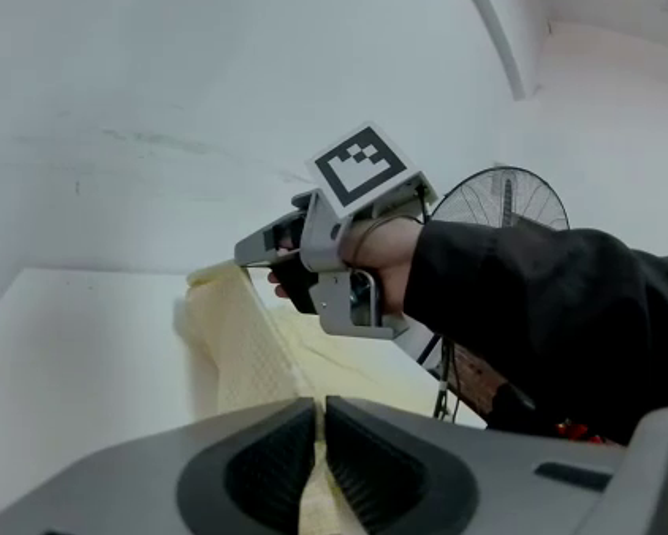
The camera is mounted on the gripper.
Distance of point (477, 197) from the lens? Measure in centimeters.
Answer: approx. 79.8 centimeters
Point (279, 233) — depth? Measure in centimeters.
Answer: approx. 20.8 centimeters
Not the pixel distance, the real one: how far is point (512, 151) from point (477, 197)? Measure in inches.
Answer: approx. 46.0 inches
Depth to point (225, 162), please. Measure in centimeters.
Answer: approx. 47.6 centimeters
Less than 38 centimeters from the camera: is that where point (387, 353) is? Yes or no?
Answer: no
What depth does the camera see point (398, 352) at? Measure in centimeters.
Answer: approx. 54.8 centimeters
